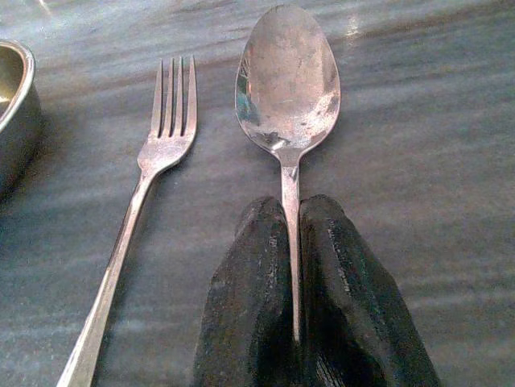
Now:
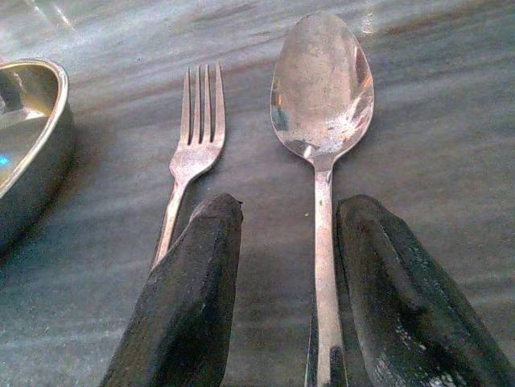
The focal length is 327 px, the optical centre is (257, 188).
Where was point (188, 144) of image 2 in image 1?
[158, 137]
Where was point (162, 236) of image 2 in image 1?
[124, 229]
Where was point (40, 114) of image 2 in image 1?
[4, 99]
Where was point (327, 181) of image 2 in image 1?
[293, 177]
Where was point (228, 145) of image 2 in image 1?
[198, 139]
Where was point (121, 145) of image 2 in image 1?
[89, 135]
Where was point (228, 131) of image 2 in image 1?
[200, 125]
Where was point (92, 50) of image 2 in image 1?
[66, 35]
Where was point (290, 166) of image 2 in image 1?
[258, 163]
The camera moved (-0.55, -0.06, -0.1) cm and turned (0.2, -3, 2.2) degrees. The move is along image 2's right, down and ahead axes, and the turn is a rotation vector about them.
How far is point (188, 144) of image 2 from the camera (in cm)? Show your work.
In image 1: (158, 137)
Lens distortion: small
With the camera's turn undone = (158, 137) rotated by (-0.2, 3, -2.2) degrees = (175, 142)
Parallax in x = 175 − 188 = -13 px
Pixels from centre = 175 − 257 = -82 px
Depth = (focal length × move right − pixels from centre × move ahead) ÷ parallax = (327 × (-0.55) − (-82) × (-0.1)) ÷ (-13) = (-179.85 − 8.2) ÷ (-13) = -188.05 ÷ (-13) = 14.5 cm
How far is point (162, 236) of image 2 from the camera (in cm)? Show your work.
In image 1: (124, 229)
Lens distortion: small
With the camera's turn undone = (124, 229) rotated by (-0.2, 3, -2.2) degrees = (145, 234)
Parallax in x = 145 − 162 = -17 px
Pixels from centre = 145 − 257 = -112 px
Depth = (focal length × move right − pixels from centre × move ahead) ÷ parallax = (327 × (-0.55) − (-112) × (-0.1)) ÷ (-17) = (-179.85 − 11.2) ÷ (-17) = -191.05 ÷ (-17) = 11.2 cm
